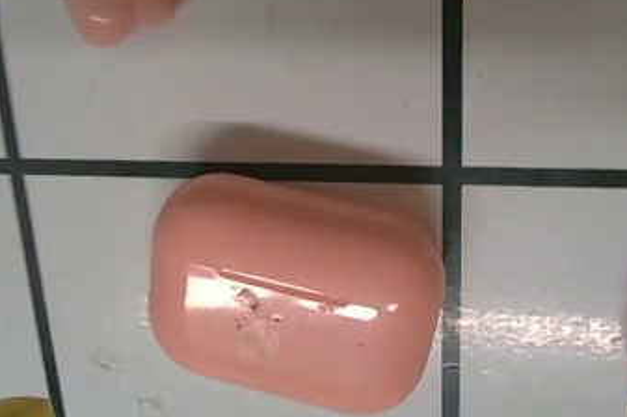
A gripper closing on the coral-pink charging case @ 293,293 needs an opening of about 5.7 centimetres.
